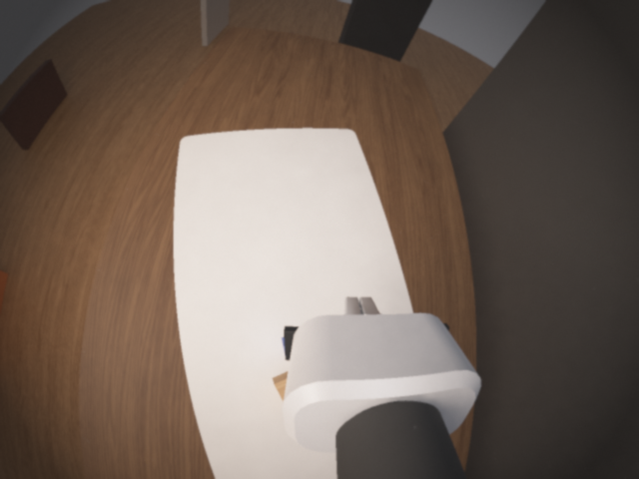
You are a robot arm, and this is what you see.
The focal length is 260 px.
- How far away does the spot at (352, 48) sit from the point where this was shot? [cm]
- It's 57.9 cm away.
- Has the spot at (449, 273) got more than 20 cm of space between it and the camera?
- Yes
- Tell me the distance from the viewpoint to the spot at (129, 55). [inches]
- The camera is 57.5 in from the spot at (129, 55).
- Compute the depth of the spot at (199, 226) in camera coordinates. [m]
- That's 0.308 m.
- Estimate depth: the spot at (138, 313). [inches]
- Looks like 9.8 in.
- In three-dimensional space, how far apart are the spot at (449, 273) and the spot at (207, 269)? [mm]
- 348 mm or so.
